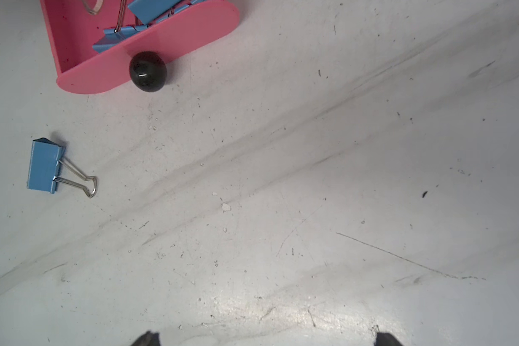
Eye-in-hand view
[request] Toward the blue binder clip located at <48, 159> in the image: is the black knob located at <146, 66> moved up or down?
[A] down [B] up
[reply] A
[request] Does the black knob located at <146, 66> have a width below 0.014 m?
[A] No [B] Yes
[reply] A
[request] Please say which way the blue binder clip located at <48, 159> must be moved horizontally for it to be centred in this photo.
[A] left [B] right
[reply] B
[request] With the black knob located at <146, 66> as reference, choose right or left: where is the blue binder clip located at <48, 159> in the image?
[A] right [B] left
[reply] B
